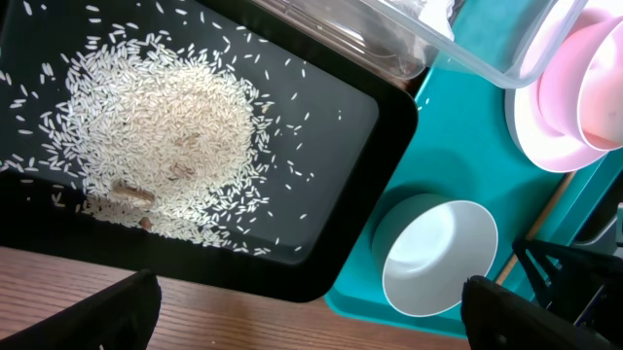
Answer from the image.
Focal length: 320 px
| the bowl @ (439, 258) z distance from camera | 33.7 cm |
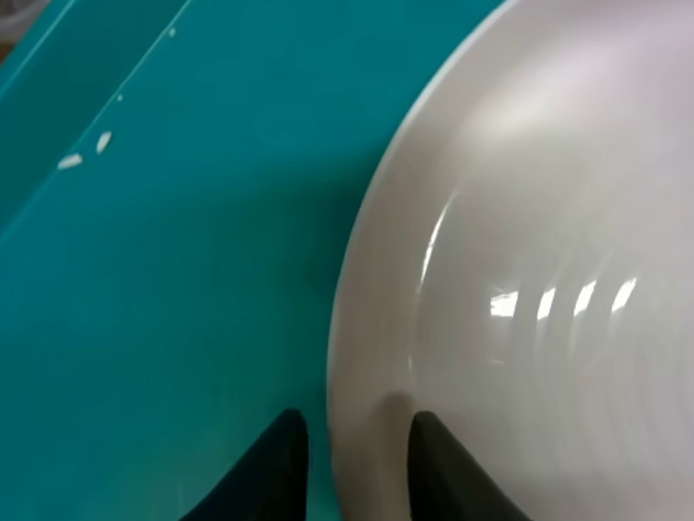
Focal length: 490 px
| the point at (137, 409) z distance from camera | 11.9 cm |
